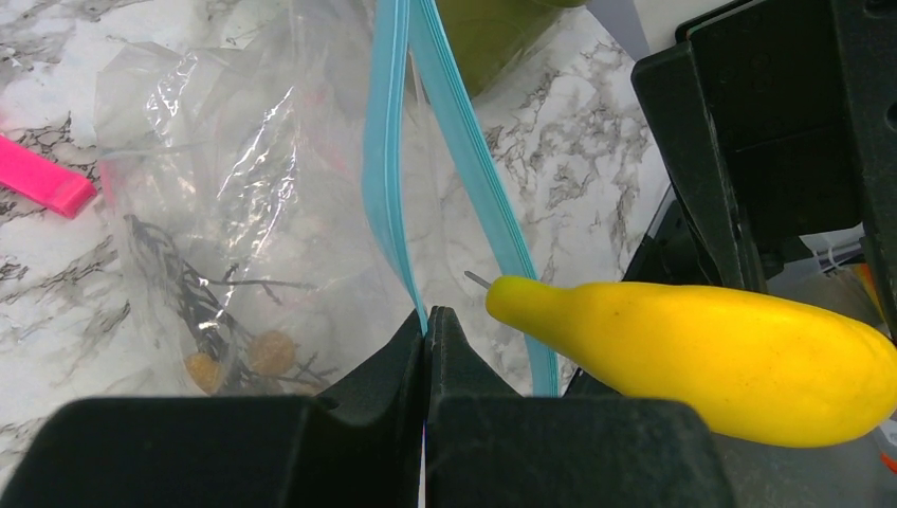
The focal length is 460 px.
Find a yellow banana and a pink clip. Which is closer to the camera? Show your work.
Yellow banana: pixel (698, 354), depth ~ 10.5 cm
Pink clip: pixel (41, 182), depth ~ 27.4 cm
Depths: 10.5 < 27.4
Closer: yellow banana
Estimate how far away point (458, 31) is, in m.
0.356
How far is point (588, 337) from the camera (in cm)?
11.8
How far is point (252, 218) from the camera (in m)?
0.315
